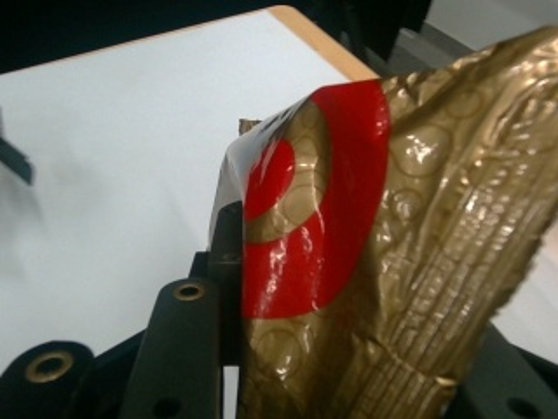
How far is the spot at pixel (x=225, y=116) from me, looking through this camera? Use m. 0.437 metres
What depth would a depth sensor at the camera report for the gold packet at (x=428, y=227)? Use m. 0.057 metres
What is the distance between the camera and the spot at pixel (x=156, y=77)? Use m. 0.470 metres
